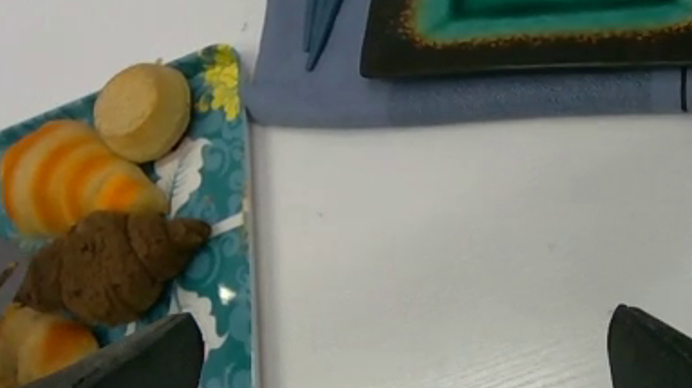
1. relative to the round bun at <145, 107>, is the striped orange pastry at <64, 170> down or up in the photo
Down.
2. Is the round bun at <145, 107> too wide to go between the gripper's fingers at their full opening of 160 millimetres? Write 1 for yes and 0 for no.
0
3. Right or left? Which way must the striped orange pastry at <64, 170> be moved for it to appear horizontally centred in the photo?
Right.
